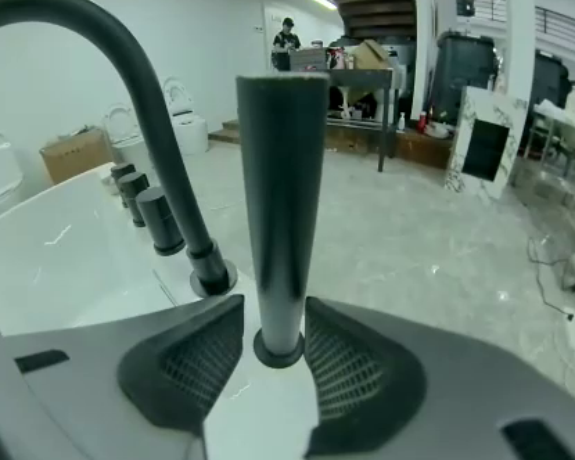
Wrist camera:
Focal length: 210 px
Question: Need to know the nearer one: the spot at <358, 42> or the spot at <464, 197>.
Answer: The spot at <464, 197>

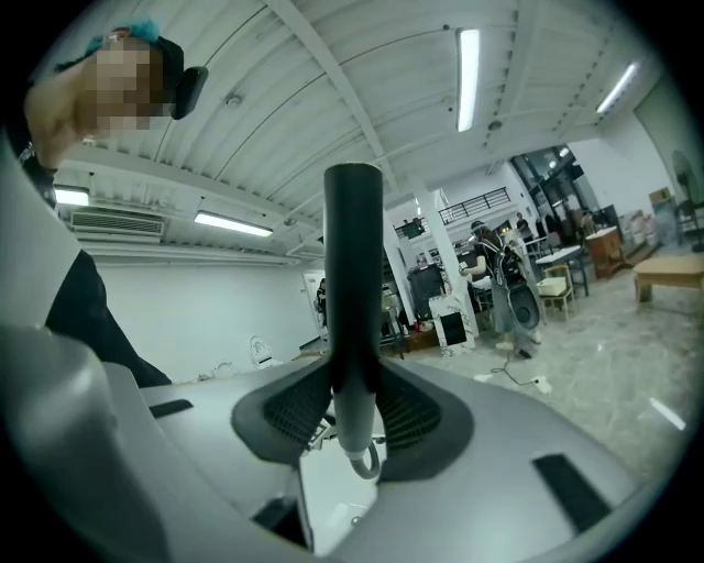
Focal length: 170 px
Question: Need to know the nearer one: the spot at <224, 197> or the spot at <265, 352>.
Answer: The spot at <224, 197>

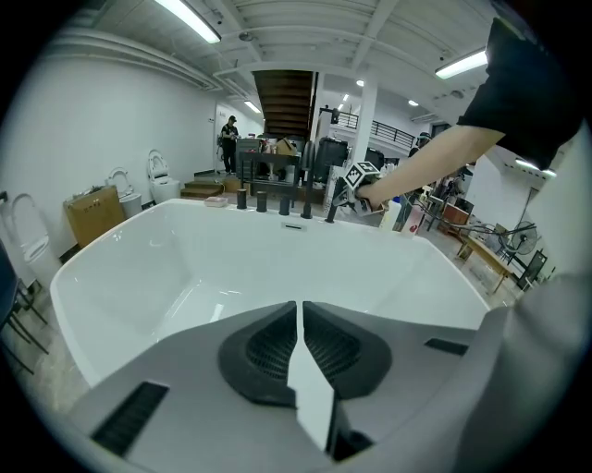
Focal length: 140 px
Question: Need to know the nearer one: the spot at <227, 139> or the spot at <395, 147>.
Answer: The spot at <227, 139>

